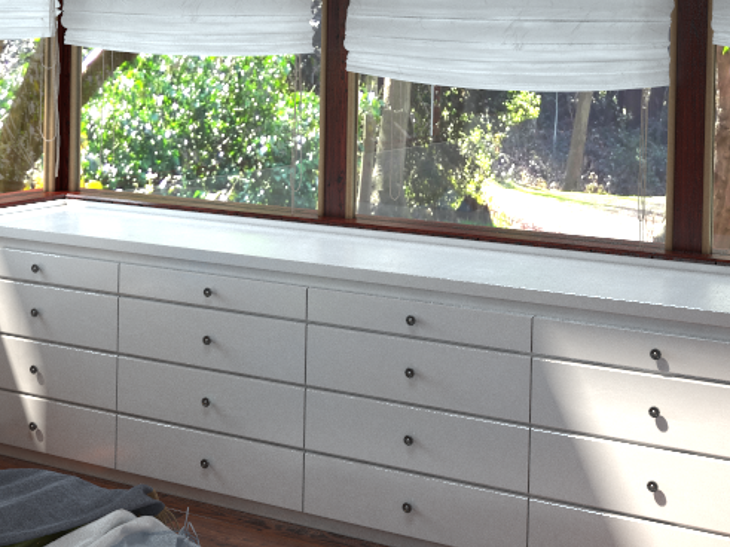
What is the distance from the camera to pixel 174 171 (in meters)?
5.37

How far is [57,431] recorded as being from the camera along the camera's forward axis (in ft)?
16.1

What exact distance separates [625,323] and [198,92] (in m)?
2.20

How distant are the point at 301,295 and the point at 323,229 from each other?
66cm

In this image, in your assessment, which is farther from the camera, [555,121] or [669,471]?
[555,121]

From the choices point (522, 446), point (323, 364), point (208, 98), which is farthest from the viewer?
point (208, 98)

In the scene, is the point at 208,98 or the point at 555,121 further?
the point at 208,98

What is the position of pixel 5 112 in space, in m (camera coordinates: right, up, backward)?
(-1.49, 0.66, -5.31)

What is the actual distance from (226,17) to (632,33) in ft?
5.40

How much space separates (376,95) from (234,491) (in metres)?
1.51

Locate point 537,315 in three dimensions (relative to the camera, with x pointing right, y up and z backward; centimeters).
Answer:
(51, -12, -396)

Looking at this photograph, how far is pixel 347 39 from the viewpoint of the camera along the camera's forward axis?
4.78 meters

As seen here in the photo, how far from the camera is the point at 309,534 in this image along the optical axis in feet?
14.5

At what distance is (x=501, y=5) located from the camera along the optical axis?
4.50 meters

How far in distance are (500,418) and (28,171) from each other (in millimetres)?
2477

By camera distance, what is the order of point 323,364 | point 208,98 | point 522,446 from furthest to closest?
point 208,98 > point 323,364 > point 522,446

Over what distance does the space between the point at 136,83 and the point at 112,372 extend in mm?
1319

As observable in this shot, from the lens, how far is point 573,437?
155 inches

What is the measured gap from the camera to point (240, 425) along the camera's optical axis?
4508 millimetres

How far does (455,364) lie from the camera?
409cm

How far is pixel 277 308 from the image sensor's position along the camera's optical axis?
4.37m

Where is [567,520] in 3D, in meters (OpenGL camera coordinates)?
(0.59, -0.71, -3.99)

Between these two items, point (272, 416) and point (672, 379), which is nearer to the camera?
point (672, 379)
